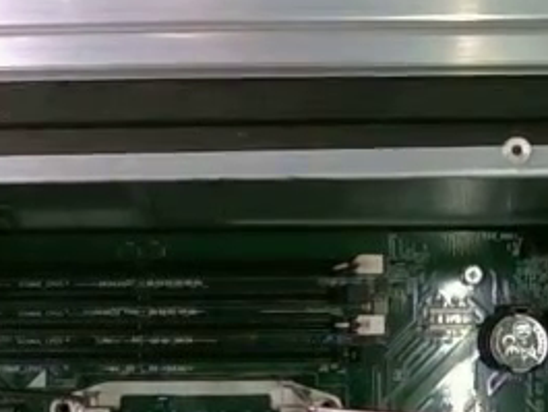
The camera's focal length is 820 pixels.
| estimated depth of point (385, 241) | 301 mm |
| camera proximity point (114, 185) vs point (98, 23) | point (114, 185) |
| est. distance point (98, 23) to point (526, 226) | 181 mm |
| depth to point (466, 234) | 304 mm |
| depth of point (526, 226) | 307 mm |
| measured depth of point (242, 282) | 292 mm |
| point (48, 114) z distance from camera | 145 mm |
